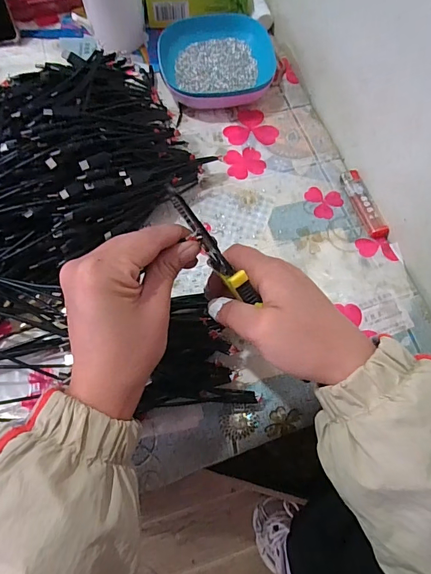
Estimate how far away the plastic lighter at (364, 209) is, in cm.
44.1
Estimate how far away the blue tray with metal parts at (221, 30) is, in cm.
50.2
